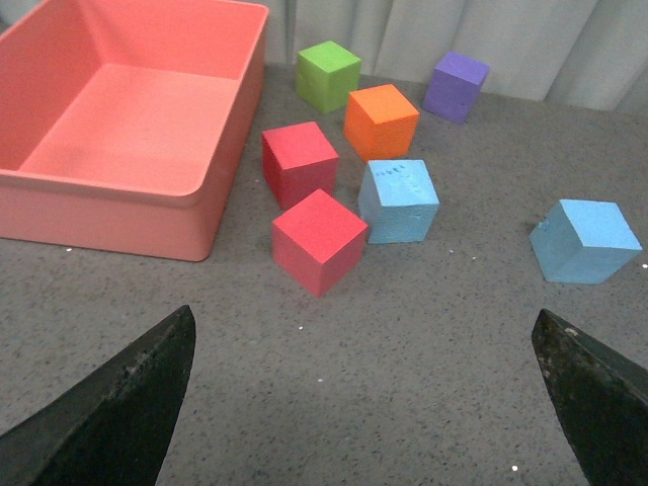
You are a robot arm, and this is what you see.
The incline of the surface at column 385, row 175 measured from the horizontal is 2 degrees.
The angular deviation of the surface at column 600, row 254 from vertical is 1 degree.
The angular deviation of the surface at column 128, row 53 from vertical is 5 degrees.
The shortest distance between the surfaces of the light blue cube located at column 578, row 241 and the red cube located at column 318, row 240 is 19.0 centimeters.
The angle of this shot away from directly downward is 39 degrees.
